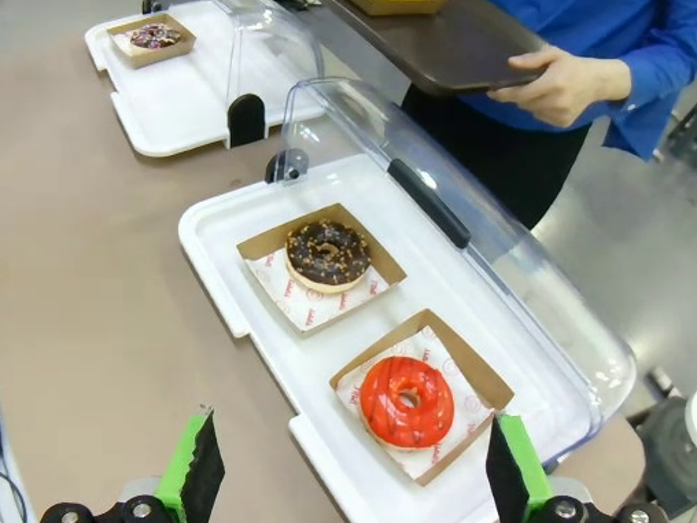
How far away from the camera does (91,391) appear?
1.402 feet

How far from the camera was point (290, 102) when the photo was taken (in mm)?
492

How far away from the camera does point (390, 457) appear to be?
16.89 inches

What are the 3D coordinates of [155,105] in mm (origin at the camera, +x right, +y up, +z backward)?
(-294, 243, -698)

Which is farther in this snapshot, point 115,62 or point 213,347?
point 115,62

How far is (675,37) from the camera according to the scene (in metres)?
0.519

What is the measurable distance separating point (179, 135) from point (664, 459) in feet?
4.311

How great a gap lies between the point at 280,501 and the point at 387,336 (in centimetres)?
19.1

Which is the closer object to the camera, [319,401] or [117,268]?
[319,401]

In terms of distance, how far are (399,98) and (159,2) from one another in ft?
5.930

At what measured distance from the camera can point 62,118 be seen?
661mm

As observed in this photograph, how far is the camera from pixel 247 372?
1.549 feet

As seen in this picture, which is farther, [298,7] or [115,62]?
[298,7]

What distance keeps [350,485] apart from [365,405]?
0.243 ft

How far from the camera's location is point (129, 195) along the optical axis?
0.587 meters

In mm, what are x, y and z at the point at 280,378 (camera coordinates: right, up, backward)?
(-64, -109, -453)

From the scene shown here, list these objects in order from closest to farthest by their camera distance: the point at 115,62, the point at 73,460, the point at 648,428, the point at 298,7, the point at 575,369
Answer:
1. the point at 575,369
2. the point at 73,460
3. the point at 115,62
4. the point at 648,428
5. the point at 298,7

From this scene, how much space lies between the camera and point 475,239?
366mm

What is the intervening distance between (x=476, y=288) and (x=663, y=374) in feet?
5.448

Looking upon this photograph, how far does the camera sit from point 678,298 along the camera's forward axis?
201.3cm

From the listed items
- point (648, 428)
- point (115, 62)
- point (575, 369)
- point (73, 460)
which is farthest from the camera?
point (648, 428)

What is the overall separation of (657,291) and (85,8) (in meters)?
3.687

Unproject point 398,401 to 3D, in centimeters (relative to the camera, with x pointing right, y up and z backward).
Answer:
(4.6, -12.6, -43.5)
